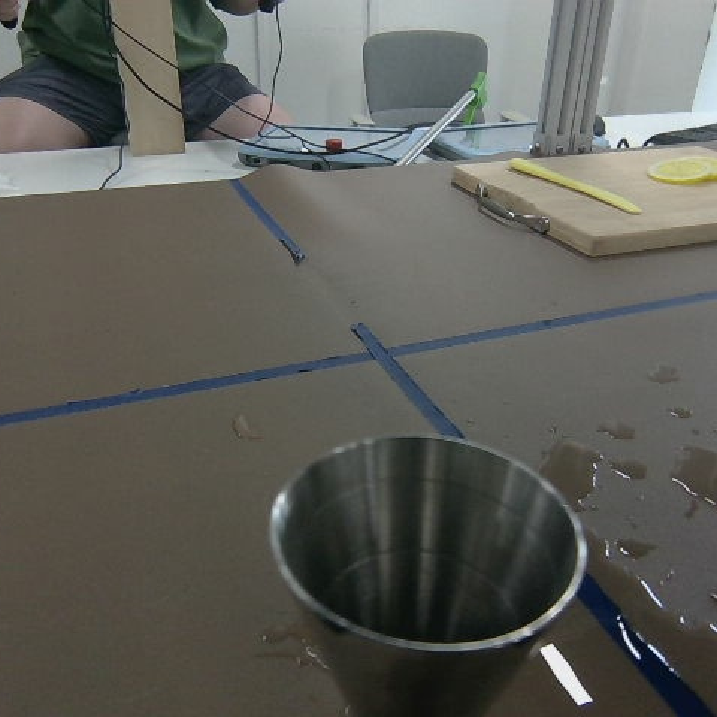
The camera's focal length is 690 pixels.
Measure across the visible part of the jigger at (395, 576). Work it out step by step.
Physical span ~ 4.9 cm
Edges: (283, 576), (581, 576)
Span in the image = 581 - 283 = 298 px
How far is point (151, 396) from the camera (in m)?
0.357
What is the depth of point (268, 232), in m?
0.579
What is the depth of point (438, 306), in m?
0.455
